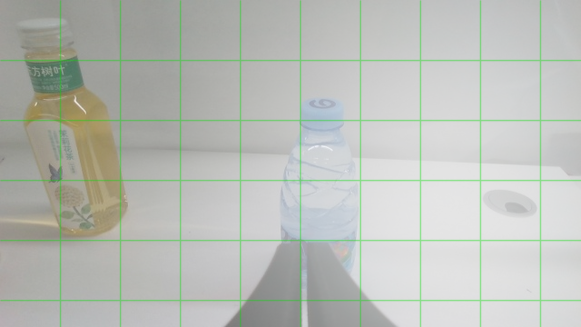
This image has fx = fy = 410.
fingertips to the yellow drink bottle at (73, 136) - 32.0 cm
